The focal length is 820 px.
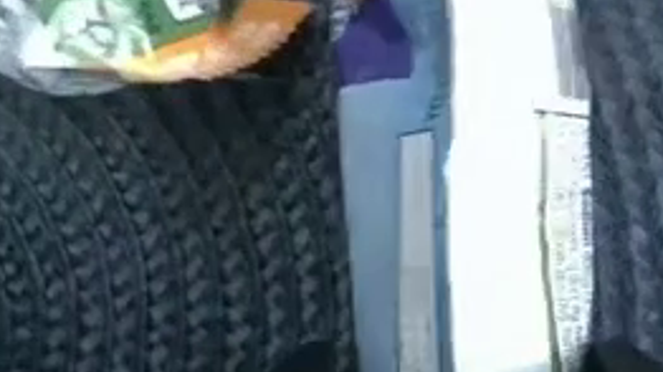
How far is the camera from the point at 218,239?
128mm

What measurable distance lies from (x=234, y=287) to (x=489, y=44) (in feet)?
0.183

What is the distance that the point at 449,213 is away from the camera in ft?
0.298

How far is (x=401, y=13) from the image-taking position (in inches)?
3.82

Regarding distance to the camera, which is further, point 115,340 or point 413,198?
point 115,340

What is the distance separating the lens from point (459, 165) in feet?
0.300

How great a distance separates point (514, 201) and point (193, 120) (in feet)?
0.190

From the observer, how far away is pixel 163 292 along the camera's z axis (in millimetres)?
127

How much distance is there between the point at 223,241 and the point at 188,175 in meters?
0.012

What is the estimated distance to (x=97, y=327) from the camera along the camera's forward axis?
0.127 meters

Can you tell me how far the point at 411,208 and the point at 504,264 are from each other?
1.2 centimetres

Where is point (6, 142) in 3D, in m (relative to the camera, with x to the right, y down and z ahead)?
(-0.051, -0.007, 0.133)

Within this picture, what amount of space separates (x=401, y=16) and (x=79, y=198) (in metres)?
0.062

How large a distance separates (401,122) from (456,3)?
0.048 feet

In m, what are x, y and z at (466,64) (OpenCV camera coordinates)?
(0.015, -0.013, 0.092)

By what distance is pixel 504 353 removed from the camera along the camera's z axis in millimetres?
93

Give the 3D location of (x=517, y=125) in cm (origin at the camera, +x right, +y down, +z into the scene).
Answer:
(2.2, -0.7, 9.4)

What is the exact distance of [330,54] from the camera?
131 millimetres

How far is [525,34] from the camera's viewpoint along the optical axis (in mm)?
96
